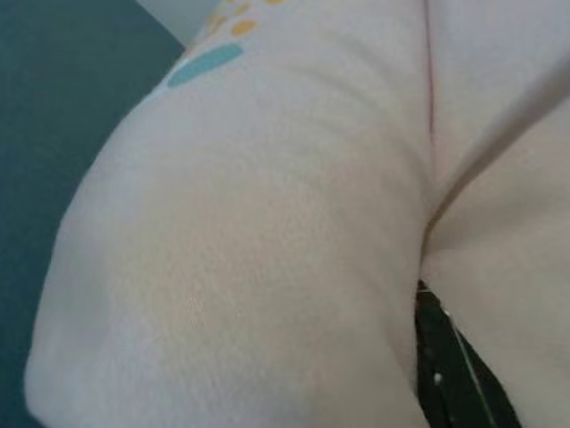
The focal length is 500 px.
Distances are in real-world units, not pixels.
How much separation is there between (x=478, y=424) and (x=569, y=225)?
1.77 inches

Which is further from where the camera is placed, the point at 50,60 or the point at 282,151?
the point at 50,60

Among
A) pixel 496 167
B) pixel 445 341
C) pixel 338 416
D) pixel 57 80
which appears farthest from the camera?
pixel 57 80

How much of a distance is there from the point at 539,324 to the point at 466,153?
0.040 metres

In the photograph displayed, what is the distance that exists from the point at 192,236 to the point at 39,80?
410 millimetres

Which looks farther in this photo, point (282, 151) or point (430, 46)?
point (430, 46)

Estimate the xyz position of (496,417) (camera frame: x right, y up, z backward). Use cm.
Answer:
(3.1, -3.0, -7.3)

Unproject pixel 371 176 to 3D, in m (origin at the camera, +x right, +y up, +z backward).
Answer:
(0.016, 0.007, -0.097)

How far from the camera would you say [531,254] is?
0.315 ft

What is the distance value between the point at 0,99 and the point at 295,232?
356 millimetres

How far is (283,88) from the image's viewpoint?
102 millimetres

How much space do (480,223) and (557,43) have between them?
3.7cm

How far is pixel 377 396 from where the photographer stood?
64 mm

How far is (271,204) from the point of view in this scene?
78 mm

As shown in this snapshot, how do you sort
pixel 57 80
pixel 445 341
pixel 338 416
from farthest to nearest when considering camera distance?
pixel 57 80
pixel 445 341
pixel 338 416

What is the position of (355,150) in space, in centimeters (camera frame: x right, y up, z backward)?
(1.3, 1.2, -9.7)

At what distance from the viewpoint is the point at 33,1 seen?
20.26 inches

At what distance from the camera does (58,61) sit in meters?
0.464

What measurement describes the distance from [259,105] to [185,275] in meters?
0.045

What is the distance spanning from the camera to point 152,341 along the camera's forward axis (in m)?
0.062

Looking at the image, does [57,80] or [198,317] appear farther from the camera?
[57,80]

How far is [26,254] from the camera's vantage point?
0.267 m

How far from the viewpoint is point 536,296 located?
0.292ft
